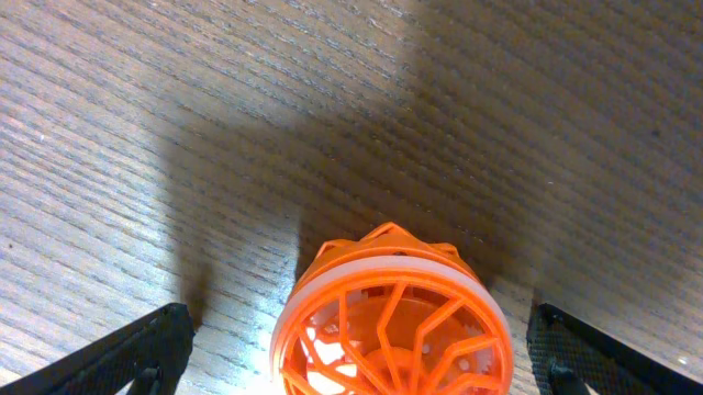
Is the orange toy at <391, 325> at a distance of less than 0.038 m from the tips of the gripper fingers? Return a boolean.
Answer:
true
